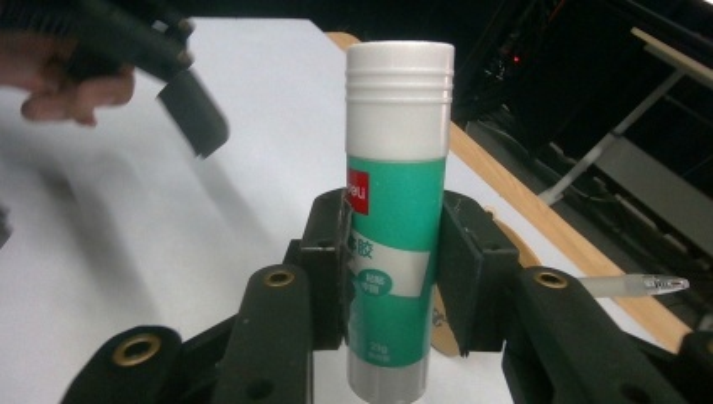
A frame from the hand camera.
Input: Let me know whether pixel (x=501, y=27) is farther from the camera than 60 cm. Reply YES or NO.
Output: YES
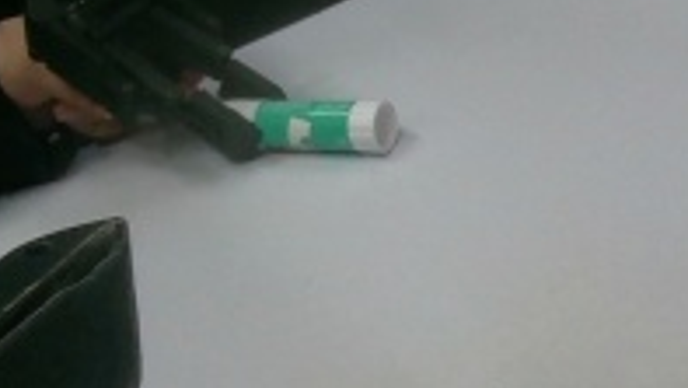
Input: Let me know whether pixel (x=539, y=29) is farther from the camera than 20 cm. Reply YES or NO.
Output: YES
